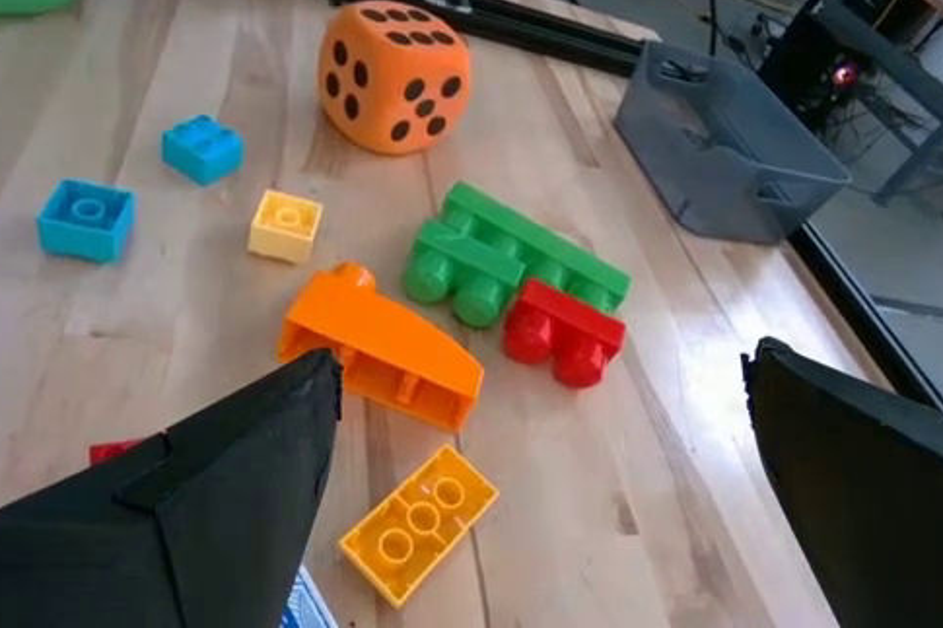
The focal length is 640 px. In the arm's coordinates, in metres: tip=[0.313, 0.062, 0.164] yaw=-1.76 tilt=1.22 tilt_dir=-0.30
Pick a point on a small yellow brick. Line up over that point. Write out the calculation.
Small yellow brick: pixel (280, 230)
Spot straight below the gripper: below the image
Error right in the image ≈ -0.084 m
Error up in the image ≈ 0.194 m
Image right, in the arm's axes = (cos(yaw), sin(yaw)) = (cos(-1.76), sin(-1.76)) = (-0.188, -0.982)
Image up, in the arm's axes = (-sin(yaw), cos(yaw)) = (0.982, -0.188)
Move = error right · image right + error up · image up = -0.084 · (-0.188, -0.982) + 0.194 · (0.982, -0.188) = (0.206, 0.046) m
Target = tip + move = (0.313, 0.062) + (0.206, 0.046) = (0.519, 0.108) m
Length of the move = √(0.206² + 0.046²) = 0.211 m
Lined up before moving (within 0.02 m)? 0.211 ≥ 0.02, so no
